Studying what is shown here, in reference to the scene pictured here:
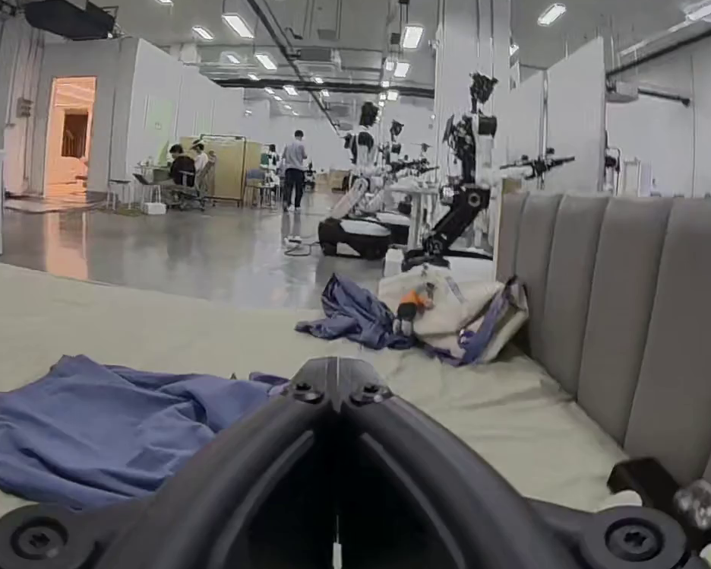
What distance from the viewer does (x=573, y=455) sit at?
527 millimetres

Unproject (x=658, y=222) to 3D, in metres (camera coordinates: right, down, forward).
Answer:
(0.399, -0.060, 0.479)

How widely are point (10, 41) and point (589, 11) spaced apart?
10780mm

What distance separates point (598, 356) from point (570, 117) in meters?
2.61

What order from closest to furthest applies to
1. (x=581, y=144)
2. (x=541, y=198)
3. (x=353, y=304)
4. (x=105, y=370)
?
1. (x=105, y=370)
2. (x=541, y=198)
3. (x=353, y=304)
4. (x=581, y=144)

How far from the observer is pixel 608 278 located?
1.939ft

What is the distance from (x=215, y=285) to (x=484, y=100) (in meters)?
2.25

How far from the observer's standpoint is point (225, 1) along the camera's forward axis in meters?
6.47

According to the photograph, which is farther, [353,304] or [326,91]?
[326,91]

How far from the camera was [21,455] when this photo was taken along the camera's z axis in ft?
1.29

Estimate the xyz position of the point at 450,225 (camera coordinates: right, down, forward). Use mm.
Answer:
(603, -358, 2674)

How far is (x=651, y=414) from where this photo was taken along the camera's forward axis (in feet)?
1.56

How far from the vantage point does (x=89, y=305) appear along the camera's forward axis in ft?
3.07

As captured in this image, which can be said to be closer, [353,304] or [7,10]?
[353,304]

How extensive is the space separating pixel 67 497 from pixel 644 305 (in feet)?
2.35

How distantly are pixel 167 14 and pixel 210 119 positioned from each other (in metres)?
2.31

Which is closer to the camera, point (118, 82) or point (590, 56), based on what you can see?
point (590, 56)

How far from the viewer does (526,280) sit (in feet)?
2.96

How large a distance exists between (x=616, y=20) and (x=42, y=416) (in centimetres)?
930.6

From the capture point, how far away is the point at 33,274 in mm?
1077

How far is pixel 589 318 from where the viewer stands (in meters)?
0.64

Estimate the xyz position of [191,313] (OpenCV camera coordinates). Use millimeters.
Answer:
(-400, 81, 1019)

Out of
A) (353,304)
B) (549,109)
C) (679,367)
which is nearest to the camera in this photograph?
(679,367)
